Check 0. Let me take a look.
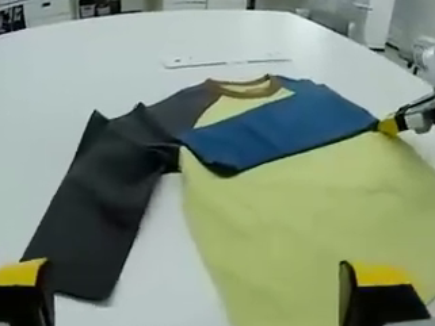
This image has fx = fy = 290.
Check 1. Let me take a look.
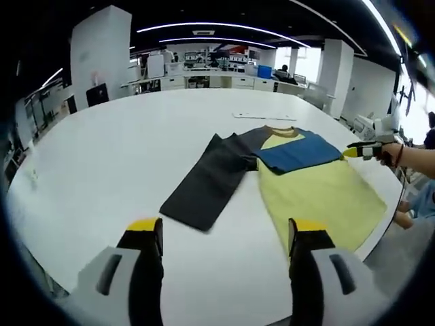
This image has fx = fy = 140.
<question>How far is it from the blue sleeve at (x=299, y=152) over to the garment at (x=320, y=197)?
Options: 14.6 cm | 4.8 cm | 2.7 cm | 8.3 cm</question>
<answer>14.6 cm</answer>
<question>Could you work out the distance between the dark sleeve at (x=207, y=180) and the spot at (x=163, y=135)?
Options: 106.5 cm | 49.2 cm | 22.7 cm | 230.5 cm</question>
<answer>22.7 cm</answer>
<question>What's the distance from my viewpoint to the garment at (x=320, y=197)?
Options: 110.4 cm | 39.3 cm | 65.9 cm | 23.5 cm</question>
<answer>23.5 cm</answer>
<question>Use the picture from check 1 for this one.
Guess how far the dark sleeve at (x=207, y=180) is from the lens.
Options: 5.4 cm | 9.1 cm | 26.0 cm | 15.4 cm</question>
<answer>26.0 cm</answer>
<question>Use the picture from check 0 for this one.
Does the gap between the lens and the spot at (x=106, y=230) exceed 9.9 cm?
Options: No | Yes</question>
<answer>Yes</answer>
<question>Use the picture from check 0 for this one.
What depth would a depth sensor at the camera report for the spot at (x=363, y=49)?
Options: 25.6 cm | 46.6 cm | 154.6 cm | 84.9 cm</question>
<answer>84.9 cm</answer>
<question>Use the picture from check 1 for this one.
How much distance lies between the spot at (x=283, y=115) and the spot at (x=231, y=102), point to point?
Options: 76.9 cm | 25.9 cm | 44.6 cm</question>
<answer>25.9 cm</answer>
